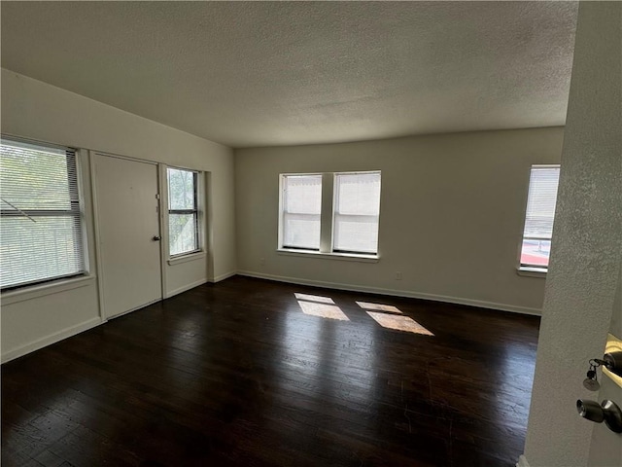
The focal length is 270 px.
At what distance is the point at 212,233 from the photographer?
454 cm

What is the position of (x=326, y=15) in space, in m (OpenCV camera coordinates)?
(0.08, -1.19, 1.45)

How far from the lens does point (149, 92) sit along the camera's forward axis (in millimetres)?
2500

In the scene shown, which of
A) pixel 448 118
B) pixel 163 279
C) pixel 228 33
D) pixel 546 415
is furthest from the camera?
pixel 163 279

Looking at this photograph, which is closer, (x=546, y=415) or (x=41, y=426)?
(x=546, y=415)

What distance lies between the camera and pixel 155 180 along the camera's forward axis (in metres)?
3.54

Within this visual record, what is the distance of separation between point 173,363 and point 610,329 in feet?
8.80

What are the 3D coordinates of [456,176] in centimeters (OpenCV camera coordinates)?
(200, -78, 366)

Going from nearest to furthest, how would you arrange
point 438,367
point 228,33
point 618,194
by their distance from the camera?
point 618,194 < point 228,33 < point 438,367

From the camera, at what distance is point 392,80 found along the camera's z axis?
2.15 m

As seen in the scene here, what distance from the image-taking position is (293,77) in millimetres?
2125

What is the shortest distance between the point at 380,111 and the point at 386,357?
8.12 ft

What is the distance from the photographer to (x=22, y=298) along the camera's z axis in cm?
235

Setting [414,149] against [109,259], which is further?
[414,149]

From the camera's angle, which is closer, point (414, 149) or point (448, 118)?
point (448, 118)

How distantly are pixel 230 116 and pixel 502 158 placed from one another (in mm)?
3456

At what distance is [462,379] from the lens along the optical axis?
2123 millimetres

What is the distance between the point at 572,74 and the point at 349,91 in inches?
63.5

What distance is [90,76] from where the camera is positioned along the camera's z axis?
2.21 meters

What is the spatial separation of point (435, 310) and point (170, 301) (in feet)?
12.1

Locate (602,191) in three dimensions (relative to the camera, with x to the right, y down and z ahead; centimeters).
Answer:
(100, -14, 91)

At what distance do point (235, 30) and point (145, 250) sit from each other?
2.95 metres

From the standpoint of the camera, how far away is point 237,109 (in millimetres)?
2848
